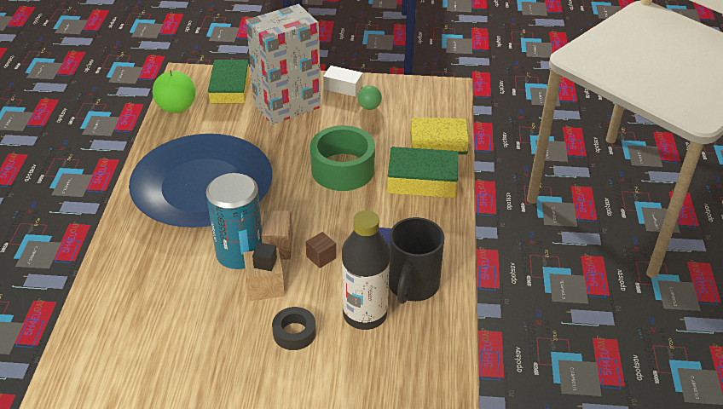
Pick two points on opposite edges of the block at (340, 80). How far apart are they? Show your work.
Physical span ≈ 6.6 cm
Edge pixels: (323, 76), (361, 85)
Span in pixels = √((361 − 323)² + (85 − 76)²) = 39 px
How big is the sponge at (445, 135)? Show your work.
Physical span ≈ 8.9 cm
Edge pixels: (410, 135), (468, 136)
Span in pixels = √((468 − 410)² + (136 − 135)²) = 58 px
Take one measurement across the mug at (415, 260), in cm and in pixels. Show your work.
Physical span ≈ 10.8 cm
Edge pixels: (415, 301), (417, 218)
Span in pixels = √((417 − 415)² + (301 − 218)²) = 83 px
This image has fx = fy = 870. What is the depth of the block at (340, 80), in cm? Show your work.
Distance = focal length × physical span / span in pixels = 870 × 6.6 / 39 = 147.2 cm
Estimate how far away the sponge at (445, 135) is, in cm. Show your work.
Distance = focal length × physical span / span in pixels = 870 × 8.9 / 58 = 133.5 cm
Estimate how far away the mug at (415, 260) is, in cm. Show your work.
Distance = focal length × physical span / span in pixels = 870 × 10.8 / 83 = 113.2 cm
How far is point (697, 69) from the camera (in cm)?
206.5
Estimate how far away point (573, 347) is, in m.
2.038
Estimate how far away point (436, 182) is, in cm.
126.9
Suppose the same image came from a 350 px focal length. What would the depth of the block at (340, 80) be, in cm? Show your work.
Distance = focal length × physical span / span in pixels = 350 × 6.6 / 39 = 59.2 cm
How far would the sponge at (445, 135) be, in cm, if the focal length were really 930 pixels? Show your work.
Distance = focal length × physical span / span in pixels = 930 × 8.9 / 58 = 142.7 cm
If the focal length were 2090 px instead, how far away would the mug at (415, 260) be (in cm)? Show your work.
Distance = focal length × physical span / span in pixels = 2090 × 10.8 / 83 = 272.0 cm
